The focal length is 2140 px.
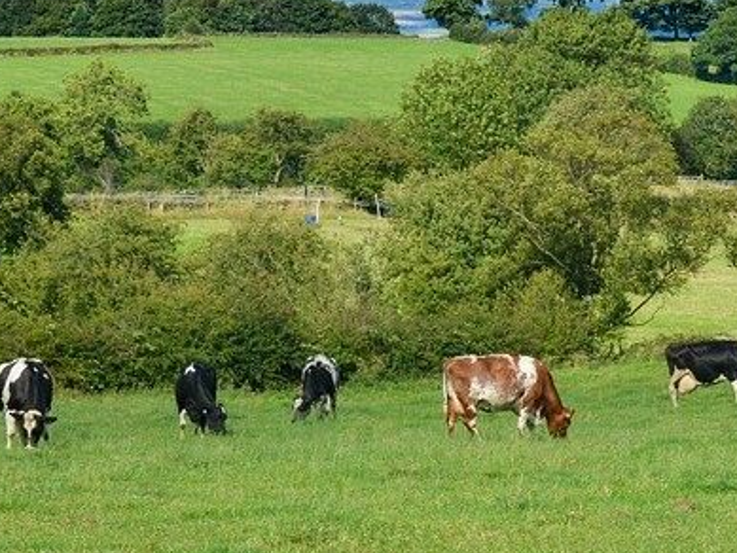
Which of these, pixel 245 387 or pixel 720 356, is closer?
pixel 720 356

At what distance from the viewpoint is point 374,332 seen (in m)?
53.9

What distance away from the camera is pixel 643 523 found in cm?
2211

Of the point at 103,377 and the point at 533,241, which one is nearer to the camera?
the point at 103,377

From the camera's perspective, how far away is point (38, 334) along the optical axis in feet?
172

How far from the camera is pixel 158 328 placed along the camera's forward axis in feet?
173

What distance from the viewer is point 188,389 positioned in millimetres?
39973

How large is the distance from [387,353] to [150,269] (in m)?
11.9

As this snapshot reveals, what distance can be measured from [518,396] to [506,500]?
14.8 m

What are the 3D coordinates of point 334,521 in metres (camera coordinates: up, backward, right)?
(-2.50, -22.19, -0.34)

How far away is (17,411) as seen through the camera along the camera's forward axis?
3496 cm

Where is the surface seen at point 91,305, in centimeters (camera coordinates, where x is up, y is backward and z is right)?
(-82, -6253, -792)

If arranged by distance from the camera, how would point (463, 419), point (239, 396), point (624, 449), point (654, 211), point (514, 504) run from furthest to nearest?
point (654, 211) → point (239, 396) → point (463, 419) → point (624, 449) → point (514, 504)

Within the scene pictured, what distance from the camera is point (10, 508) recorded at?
78.7 ft

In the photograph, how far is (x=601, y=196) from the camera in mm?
65254

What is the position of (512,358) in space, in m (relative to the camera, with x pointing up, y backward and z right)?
(-1.50, -39.12, 2.63)

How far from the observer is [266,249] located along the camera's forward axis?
66875mm

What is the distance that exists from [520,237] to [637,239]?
3622 mm

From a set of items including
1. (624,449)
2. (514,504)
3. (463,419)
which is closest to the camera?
(514,504)

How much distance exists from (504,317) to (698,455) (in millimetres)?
27673

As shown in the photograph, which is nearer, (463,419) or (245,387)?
(463,419)

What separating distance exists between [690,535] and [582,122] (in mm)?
50937

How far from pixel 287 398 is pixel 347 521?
90.9ft
